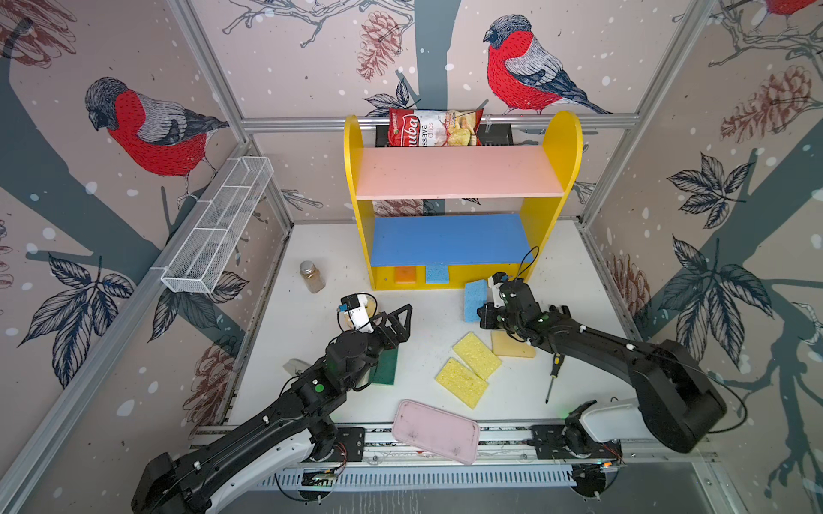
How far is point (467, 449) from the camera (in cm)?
71.6
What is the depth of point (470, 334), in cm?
91.6
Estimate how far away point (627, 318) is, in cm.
101.6
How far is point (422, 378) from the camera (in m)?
0.851
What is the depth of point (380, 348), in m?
0.662
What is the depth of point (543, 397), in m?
0.821
